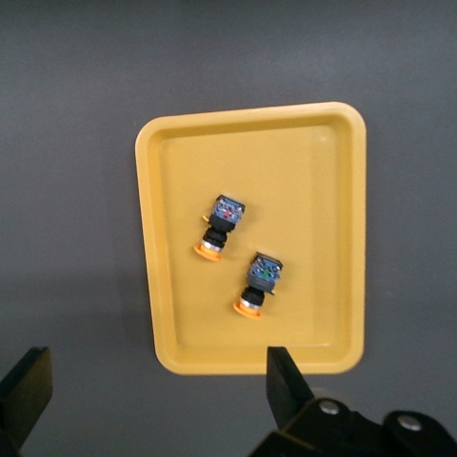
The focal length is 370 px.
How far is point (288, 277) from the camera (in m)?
0.479
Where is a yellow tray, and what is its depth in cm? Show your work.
Pixel: (316, 153)
Opposite edges: (249, 110), (253, 374)
Size in the image = √((253 − 249)² + (374 − 110)²) = 264 px
Real size ≈ 33.4 cm
Distance from the camera = focal length × real size ÷ size in the image = 370 × 33.4 ÷ 264 = 46.8 cm
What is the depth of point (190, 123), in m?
0.428
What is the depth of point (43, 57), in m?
0.469
